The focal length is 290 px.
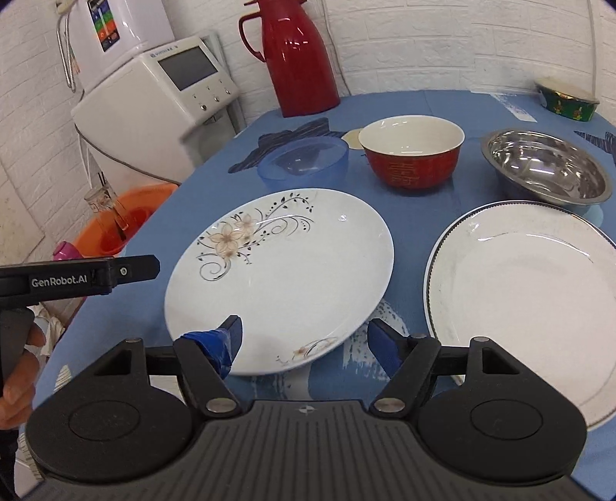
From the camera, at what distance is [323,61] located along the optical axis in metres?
0.517

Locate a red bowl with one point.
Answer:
[412,154]

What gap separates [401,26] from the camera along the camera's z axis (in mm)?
462

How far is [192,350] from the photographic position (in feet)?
0.266

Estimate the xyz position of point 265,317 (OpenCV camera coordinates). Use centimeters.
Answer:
(-3.3, 4.9, 21.2)

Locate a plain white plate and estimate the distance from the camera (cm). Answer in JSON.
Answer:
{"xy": [531, 301], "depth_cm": 15.2}

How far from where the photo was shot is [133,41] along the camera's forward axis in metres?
0.420

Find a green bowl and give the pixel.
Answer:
(568, 100)

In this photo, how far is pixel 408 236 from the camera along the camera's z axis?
235 millimetres

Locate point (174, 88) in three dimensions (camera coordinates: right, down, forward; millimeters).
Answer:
(-289, -351, 493)

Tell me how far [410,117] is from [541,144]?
15.6 cm

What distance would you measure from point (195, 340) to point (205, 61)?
732mm

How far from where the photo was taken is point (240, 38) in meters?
0.572

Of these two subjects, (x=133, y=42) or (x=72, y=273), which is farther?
(x=133, y=42)

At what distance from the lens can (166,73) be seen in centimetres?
47.6

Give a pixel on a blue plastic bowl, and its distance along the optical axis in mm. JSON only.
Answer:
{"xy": [304, 162], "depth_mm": 346}

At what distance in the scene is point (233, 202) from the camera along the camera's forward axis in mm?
354

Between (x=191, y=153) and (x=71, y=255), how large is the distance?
0.366 meters

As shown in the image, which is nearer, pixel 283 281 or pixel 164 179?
pixel 283 281

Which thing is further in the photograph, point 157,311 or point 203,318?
point 157,311

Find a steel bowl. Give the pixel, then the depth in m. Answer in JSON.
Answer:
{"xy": [547, 170], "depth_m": 0.216}

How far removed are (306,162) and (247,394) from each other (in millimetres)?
273
